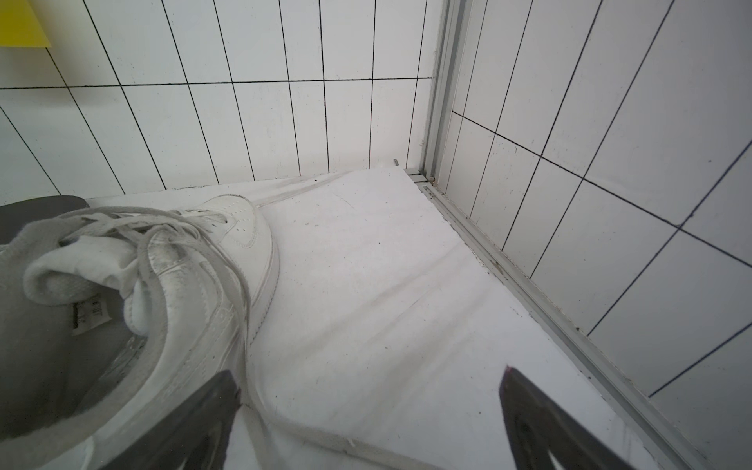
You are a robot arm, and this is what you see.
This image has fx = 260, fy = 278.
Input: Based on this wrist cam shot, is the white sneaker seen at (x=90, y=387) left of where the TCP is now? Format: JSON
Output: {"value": true}
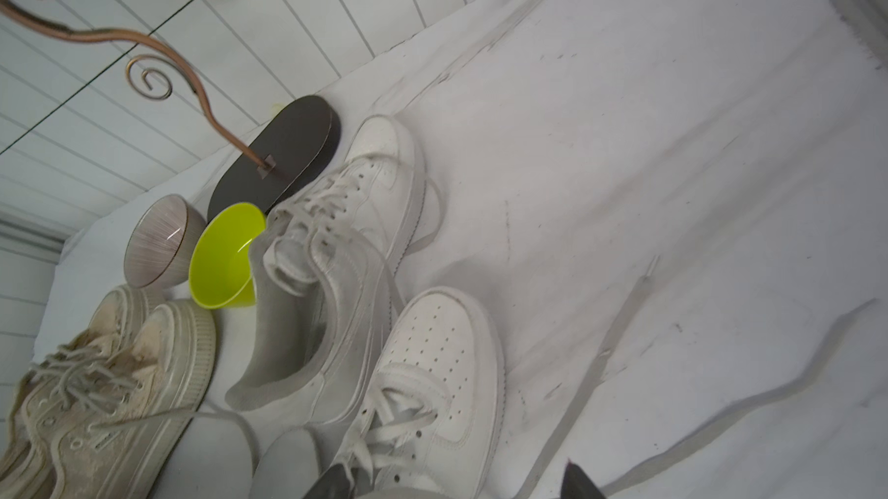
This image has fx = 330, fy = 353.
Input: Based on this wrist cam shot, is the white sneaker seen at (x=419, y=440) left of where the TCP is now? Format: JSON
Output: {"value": true}
